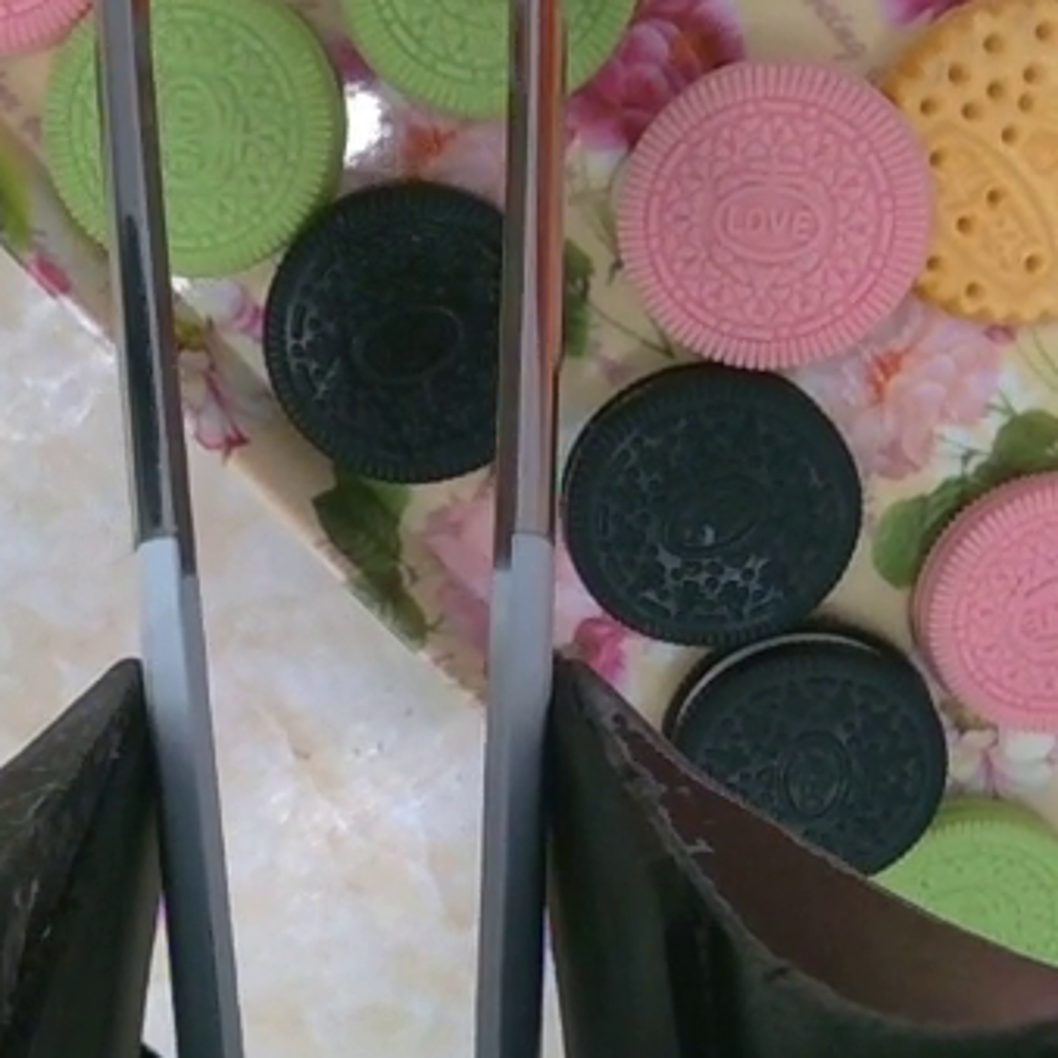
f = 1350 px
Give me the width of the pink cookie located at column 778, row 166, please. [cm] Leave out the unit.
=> 4
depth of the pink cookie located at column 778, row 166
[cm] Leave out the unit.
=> 19
